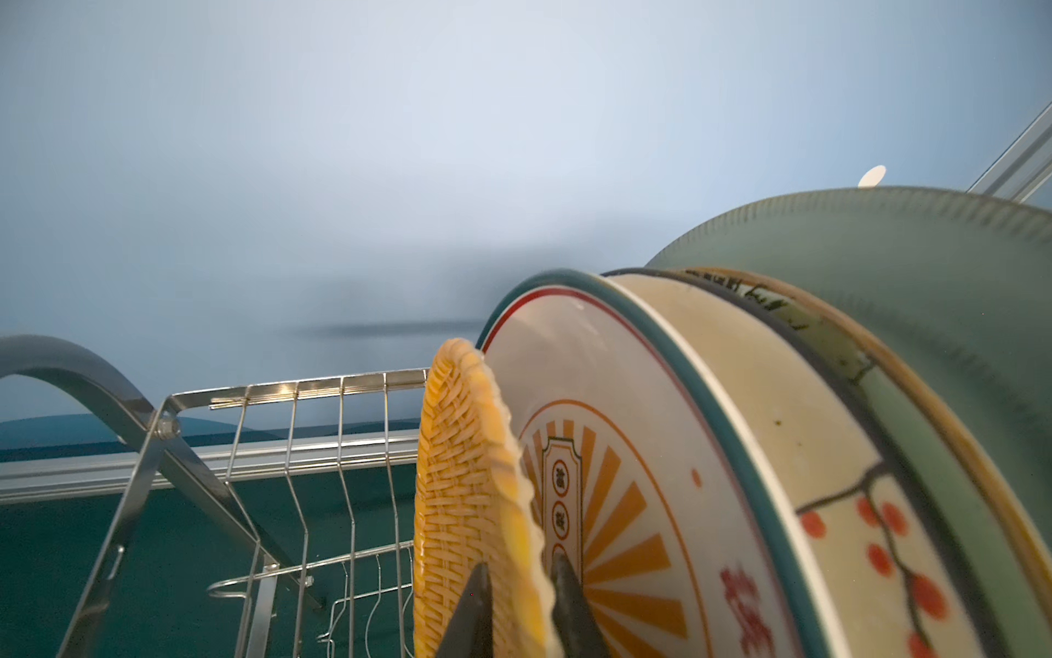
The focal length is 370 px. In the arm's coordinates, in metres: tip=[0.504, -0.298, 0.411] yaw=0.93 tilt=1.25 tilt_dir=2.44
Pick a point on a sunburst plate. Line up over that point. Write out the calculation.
Sunburst plate: pixel (626, 484)
Going straight down, the gripper lands at: (515, 577)
Error right in the picture ≈ 0.025 m
Error up in the picture ≈ 0.014 m
Picture right, in the arm's axes = (cos(yaw), sin(yaw)) = (cos(0.93), sin(0.93)) = (0.598, 0.802)
Picture up, in the arm's axes = (-sin(yaw), cos(yaw)) = (-0.802, 0.598)
Move = error right × picture right + error up × picture up = 0.025 × (0.598, 0.802) + 0.014 × (-0.802, 0.598) = (0.004, 0.028) m
Target = tip + move = (0.504, -0.298) + (0.004, 0.028) = (0.508, -0.270) m
Distance to move = √(0.004² + 0.028²) = 0.028 m
Lined up before the move (within 0.02 m)? 0.028 ≥ 0.02, so no
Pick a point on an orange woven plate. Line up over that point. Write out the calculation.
Orange woven plate: pixel (461, 489)
Going straight down, the gripper lands at: (515, 577)
Error right in the picture ≈ -0.015 m
Error up in the picture ≈ 0.036 m
Picture right, in the arm's axes = (cos(yaw), sin(yaw)) = (cos(0.93), sin(0.93)) = (0.598, 0.802)
Picture up, in the arm's axes = (-sin(yaw), cos(yaw)) = (-0.802, 0.598)
Move = error right × picture right + error up × picture up = -0.015 × (0.598, 0.802) + 0.036 × (-0.802, 0.598) = (-0.038, 0.009) m
Target = tip + move = (0.504, -0.298) + (-0.038, 0.009) = (0.466, -0.289) m
Distance to move = √((-0.038)² + 0.009²) = 0.039 m
Lined up before the move (within 0.02 m)? 0.039 ≥ 0.02, so no
